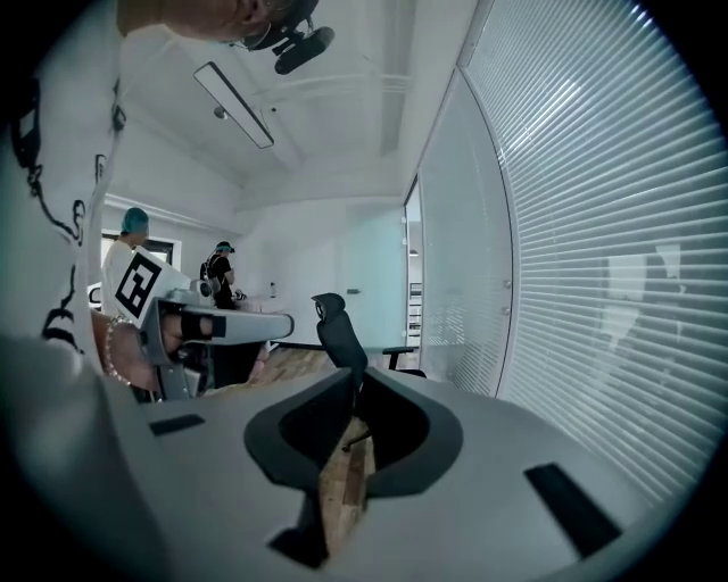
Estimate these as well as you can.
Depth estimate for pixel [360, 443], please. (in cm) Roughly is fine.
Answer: It's about 102 cm away.
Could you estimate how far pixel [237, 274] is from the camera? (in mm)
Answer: I'd say 2749 mm.
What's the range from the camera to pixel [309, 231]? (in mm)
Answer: Approximately 2675 mm.
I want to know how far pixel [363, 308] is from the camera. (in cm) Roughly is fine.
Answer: It's roughly 266 cm from the lens.
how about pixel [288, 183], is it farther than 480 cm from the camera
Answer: Nope
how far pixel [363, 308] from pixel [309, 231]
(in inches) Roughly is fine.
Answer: Close to 60 in.
